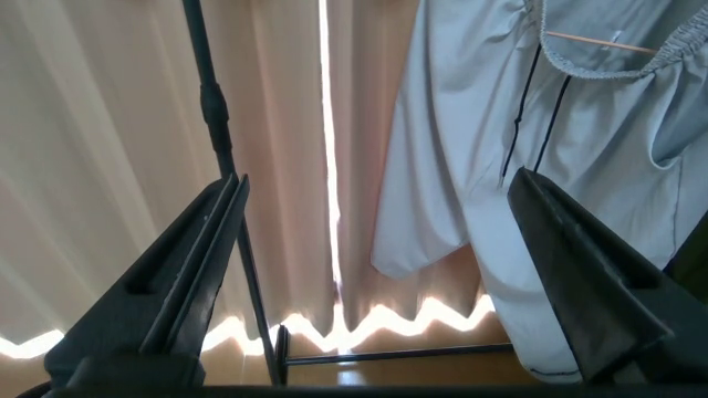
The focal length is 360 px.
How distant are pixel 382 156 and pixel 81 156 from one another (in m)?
0.635

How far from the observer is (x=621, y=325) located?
9.6 cm

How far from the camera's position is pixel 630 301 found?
9.4cm

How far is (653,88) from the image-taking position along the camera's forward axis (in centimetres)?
39.8

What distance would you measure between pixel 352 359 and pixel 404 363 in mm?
153

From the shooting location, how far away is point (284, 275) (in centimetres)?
106.9

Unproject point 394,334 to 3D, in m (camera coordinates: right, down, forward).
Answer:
(0.141, 0.418, 1.128)

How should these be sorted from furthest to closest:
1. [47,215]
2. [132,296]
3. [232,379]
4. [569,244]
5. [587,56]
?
[232,379] > [47,215] > [587,56] > [569,244] > [132,296]

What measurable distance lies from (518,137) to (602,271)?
481mm

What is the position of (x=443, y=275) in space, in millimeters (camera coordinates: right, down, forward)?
(274, 222, 1059)

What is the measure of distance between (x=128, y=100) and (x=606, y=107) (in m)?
0.746

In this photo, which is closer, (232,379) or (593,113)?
(593,113)

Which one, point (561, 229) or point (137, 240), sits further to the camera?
point (137, 240)

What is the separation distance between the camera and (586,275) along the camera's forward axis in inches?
4.32

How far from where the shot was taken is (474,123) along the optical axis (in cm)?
57.8

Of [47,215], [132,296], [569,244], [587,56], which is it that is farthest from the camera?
[47,215]

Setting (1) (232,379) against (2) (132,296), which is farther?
(1) (232,379)

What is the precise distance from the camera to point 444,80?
0.566 meters

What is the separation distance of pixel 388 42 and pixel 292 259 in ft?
2.024

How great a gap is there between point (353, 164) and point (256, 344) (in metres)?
0.699

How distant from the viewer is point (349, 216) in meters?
0.841

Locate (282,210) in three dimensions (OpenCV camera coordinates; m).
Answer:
(-0.164, 0.028, 0.912)

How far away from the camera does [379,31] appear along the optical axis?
655 mm
